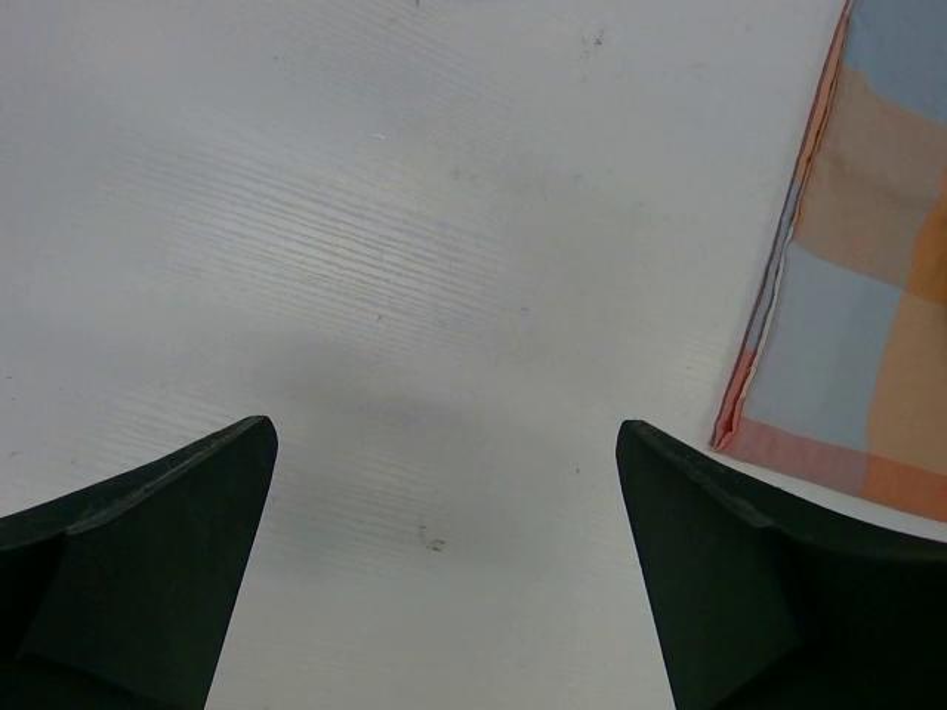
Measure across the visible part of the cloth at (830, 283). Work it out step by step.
True size ≈ 25.4 cm
Edges: (830, 52), (830, 485)
Size in the image = 485 - 52 = 433 px
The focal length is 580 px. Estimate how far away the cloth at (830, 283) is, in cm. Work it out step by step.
Depth = focal length * true size / size in the image = 580 * 25.4 / 433 = 34.0 cm
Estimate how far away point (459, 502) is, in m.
0.298
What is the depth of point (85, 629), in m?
0.076
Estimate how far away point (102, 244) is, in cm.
25.1
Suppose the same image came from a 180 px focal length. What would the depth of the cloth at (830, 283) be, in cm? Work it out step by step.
Depth = focal length * true size / size in the image = 180 * 25.4 / 433 = 10.6 cm
